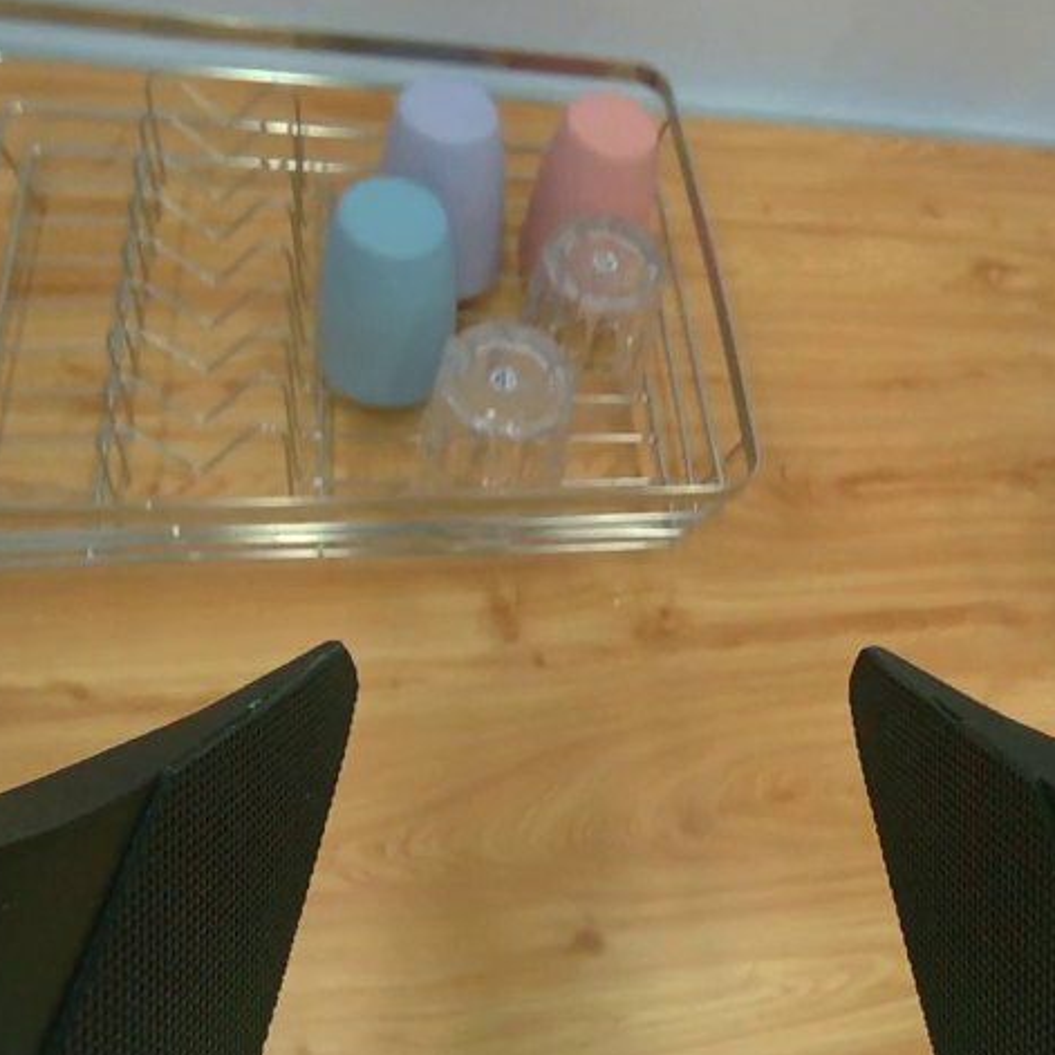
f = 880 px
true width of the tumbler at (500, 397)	2.5 inches
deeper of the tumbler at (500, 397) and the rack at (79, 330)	The rack
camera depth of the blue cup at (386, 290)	16.4 inches
